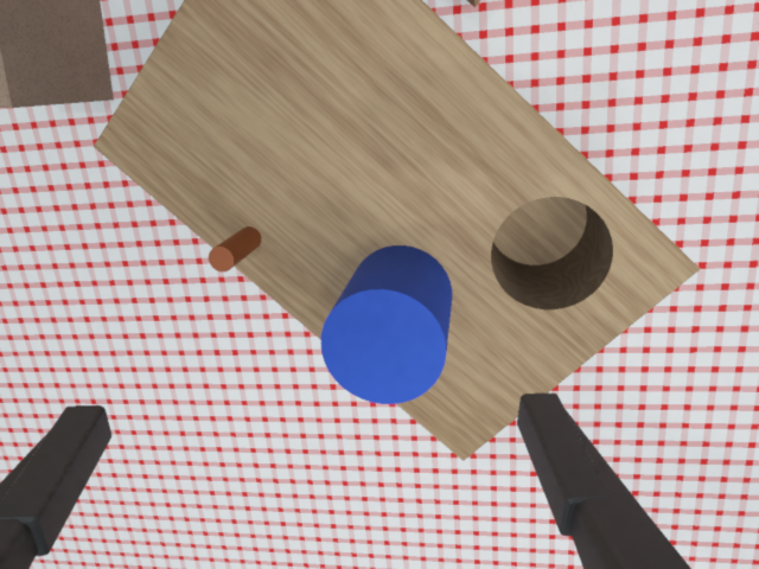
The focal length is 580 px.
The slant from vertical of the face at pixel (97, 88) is 0 deg.
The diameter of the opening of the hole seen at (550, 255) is 3.8 cm.
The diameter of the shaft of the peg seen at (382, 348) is 3.5 cm.
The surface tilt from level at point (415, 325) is 0 deg.
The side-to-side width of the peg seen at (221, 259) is 0.8 cm.
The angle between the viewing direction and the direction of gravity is 22 deg.
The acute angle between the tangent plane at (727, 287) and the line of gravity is 90 deg.
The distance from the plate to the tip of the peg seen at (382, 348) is 4.2 cm.
